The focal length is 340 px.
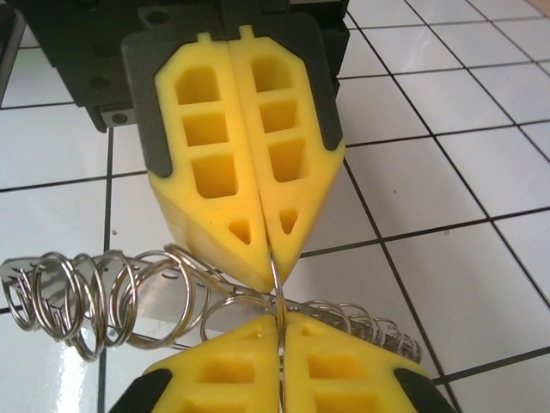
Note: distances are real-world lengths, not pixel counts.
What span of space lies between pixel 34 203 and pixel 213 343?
9.91 inches

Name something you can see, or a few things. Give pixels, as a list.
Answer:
- keyring (276, 288)

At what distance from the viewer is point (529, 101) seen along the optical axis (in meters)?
0.376

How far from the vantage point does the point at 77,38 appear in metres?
0.097

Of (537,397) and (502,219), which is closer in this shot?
(537,397)

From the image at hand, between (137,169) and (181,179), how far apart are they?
22.3cm

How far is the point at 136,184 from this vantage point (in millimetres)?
274

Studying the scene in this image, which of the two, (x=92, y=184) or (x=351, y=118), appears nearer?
(x=92, y=184)

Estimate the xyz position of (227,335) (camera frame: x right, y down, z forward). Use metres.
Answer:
(-0.011, 0.029, 0.079)

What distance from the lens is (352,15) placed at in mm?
458

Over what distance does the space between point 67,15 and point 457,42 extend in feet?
1.589

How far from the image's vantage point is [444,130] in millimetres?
339

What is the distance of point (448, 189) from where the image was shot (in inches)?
11.62

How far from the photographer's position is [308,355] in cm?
6.9

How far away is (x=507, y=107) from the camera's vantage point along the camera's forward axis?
14.44 inches

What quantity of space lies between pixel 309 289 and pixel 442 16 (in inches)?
18.02

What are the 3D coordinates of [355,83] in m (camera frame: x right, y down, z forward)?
(0.088, -0.138, 0.371)
